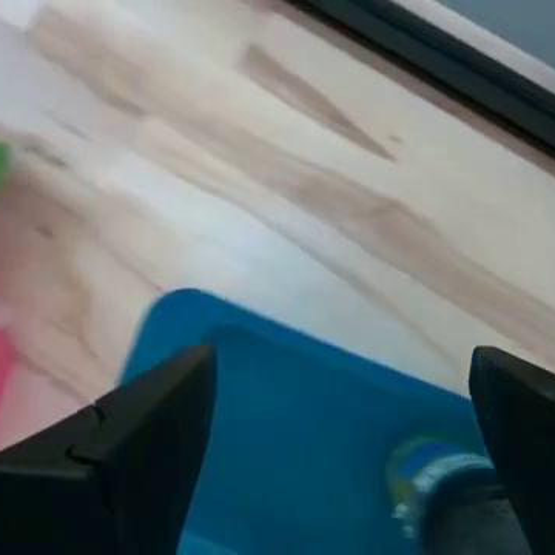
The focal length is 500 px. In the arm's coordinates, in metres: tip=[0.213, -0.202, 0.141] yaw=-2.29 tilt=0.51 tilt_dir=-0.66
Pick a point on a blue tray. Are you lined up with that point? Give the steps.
Blue tray: pixel (318, 410)
Where the gripper would land: (330, 361)
Offset right in the picture ≈ -0.007 m
Offset up in the picture ≈ -0.026 m
Picture right, in the arm's axes = (cos(yaw), sin(yaw)) = (cos(-2.29), sin(-2.29)) = (-0.659, -0.752)
Picture up, in the arm's axes = (-sin(yaw), cos(yaw)) = (0.752, -0.659)
Move = offset right · picture right + offset up · picture up = -0.007 · (-0.659, -0.752) + (-0.026) · (0.752, -0.659) = (-0.015, 0.022) m
Goal = tip + move = (0.213, -0.202) + (-0.015, 0.022) = (0.198, -0.180) m
Distance to move = √((-0.015)² + 0.022²) = 0.027 m
Lined up (within 0.02 m)? 0.027 ≥ 0.02, so no
